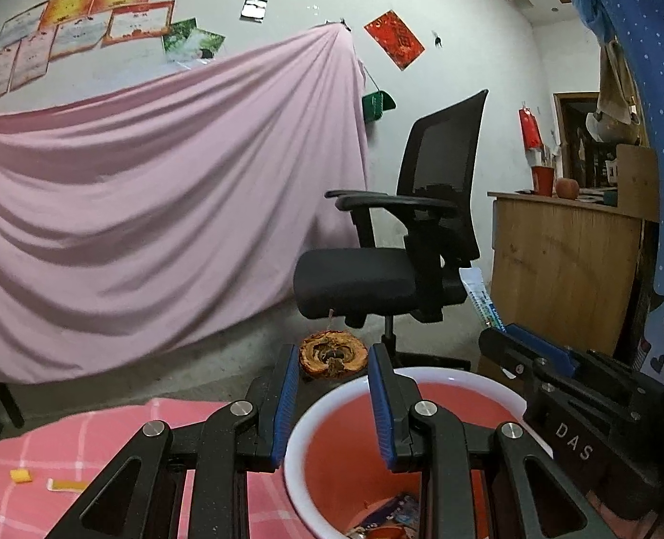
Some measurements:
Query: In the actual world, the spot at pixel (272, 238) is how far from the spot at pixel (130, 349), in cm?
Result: 66.3 centimetres
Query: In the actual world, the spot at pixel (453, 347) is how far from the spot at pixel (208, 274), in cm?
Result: 108.5 centimetres
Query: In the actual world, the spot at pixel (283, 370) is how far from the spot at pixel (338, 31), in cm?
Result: 144.7 centimetres
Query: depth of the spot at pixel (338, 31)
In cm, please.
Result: 100.6 centimetres
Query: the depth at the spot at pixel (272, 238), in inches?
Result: 41.6 inches
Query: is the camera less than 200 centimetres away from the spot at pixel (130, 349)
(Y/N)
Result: Y
